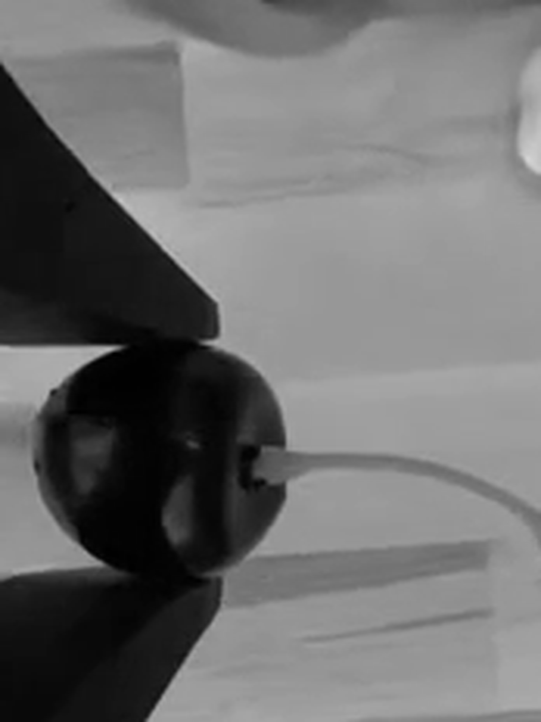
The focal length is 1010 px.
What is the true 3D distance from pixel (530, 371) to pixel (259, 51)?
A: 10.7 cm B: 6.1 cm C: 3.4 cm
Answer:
A: 10.7 cm
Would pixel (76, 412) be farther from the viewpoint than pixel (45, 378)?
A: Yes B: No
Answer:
B: No
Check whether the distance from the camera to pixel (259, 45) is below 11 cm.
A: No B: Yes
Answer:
A: No
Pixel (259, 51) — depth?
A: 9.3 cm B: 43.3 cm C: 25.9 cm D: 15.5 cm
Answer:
C: 25.9 cm
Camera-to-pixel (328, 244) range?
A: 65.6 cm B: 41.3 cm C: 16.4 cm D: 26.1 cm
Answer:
D: 26.1 cm
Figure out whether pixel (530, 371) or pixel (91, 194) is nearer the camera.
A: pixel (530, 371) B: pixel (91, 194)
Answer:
B: pixel (91, 194)
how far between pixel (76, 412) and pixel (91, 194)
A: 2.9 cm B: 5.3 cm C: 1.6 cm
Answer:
A: 2.9 cm
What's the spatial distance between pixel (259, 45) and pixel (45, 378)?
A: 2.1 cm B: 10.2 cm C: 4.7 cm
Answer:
B: 10.2 cm
